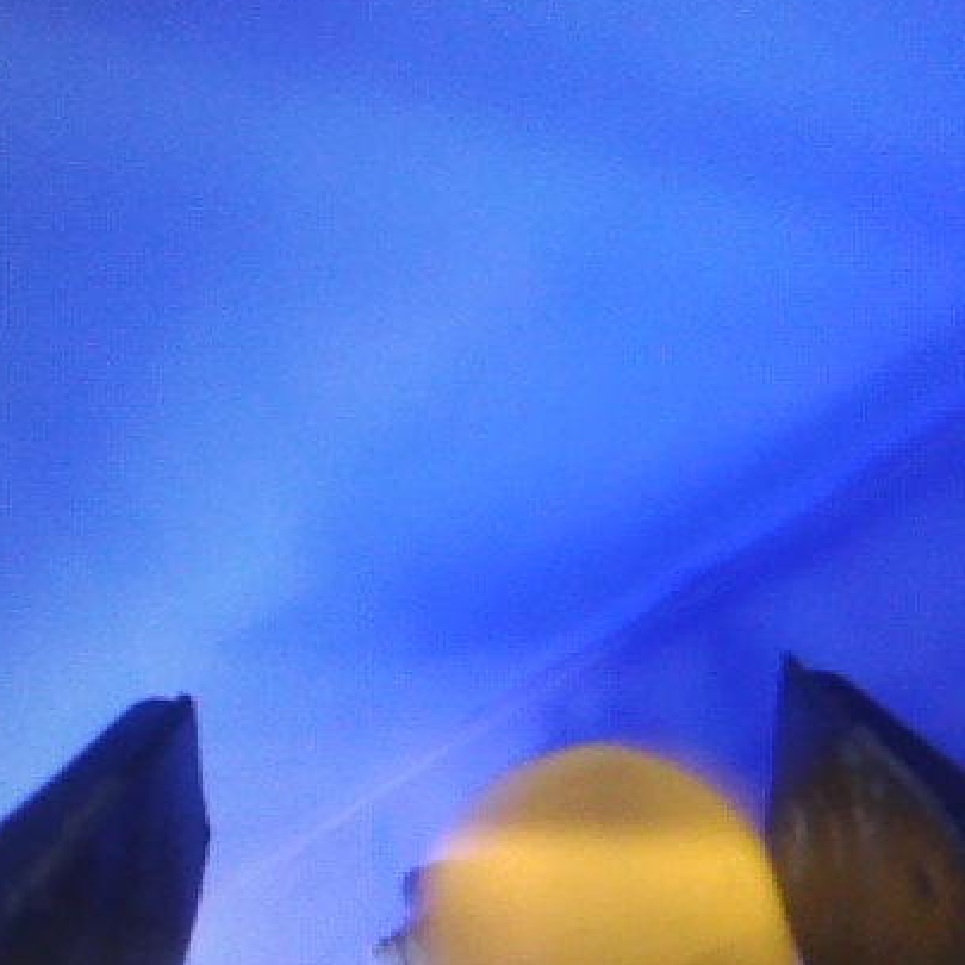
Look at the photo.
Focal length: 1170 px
[request] Please check if the fingers are aligned to the yellow cap at pixel 611,889 within 5 centimetres.
[A] Yes
[B] No
[reply] A
